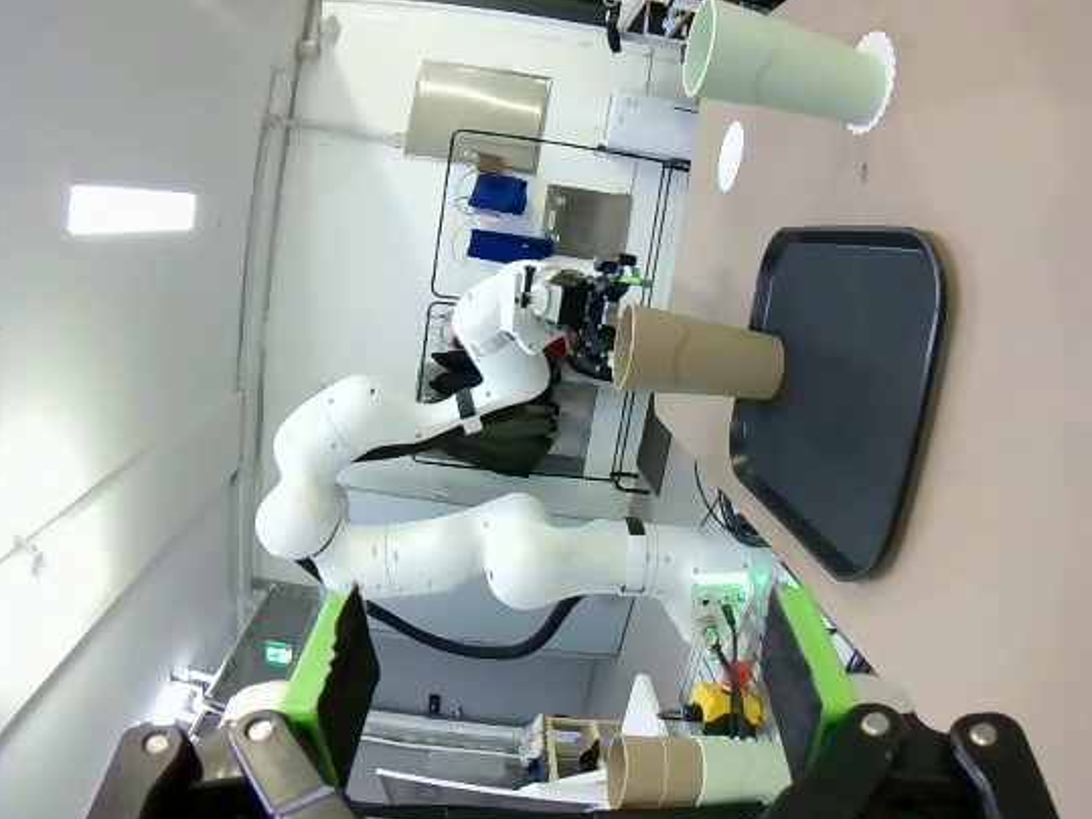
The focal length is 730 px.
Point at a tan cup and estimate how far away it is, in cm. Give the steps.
Pixel: (669, 353)
Edges: (616, 346), (783, 358)
Apparent size = √((783 - 616)² + (358 - 346)²) = 167 px
Physical size ≈ 16.8 cm
Depth = focal length × physical size / apparent size = 730 × 16.8 / 167 = 73.4 cm
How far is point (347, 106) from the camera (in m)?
4.113
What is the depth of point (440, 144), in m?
4.148
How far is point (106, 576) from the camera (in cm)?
281.3
